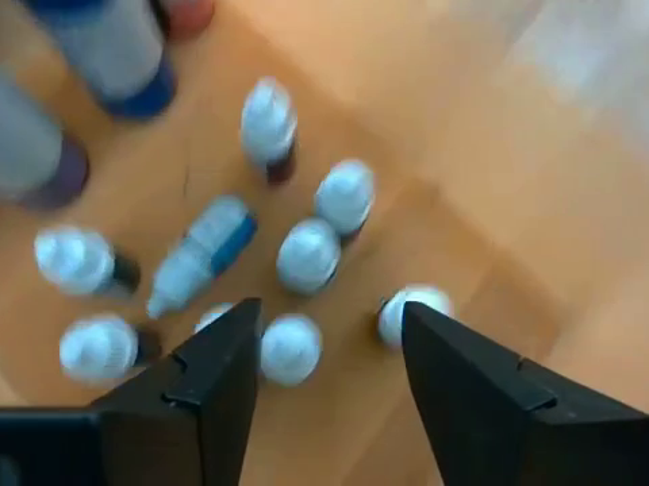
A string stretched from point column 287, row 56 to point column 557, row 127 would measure 117 mm.
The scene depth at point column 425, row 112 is 185 mm.
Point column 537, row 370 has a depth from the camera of 73 mm.
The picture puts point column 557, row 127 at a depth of 187 mm.
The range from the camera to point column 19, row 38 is 181 mm.
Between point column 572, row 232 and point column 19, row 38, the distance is 244 mm.
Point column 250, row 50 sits 186 mm from the camera.
